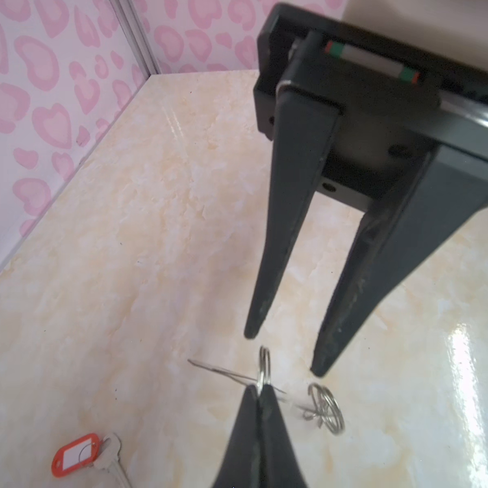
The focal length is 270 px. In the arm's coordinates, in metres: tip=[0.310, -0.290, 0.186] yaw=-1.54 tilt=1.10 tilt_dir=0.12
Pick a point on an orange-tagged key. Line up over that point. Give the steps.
Orange-tagged key: at (76, 454)
Spot straight below the gripper: (290, 433)
Offset right in the picture: about -0.198 m
Offset up in the picture: about -0.012 m
Picture right, in the arm's axes = (cos(yaw), sin(yaw)) = (cos(-1.54), sin(-1.54)) = (0.031, -1.000)
Picture up, in the arm's axes = (-sin(yaw), cos(yaw)) = (1.000, 0.031)
Move = offset right * picture right + offset up * picture up = -0.198 * (0.031, -1.000) + (-0.012) * (1.000, 0.031) = (-0.018, 0.198) m
Target = tip + move = (0.310, -0.290) + (-0.018, 0.198) = (0.292, -0.092) m
Distance to move = sqrt((-0.018)^2 + 0.198^2) = 0.199 m
Lined up before the move (within 0.02 m)? 0.199 >= 0.02, so no
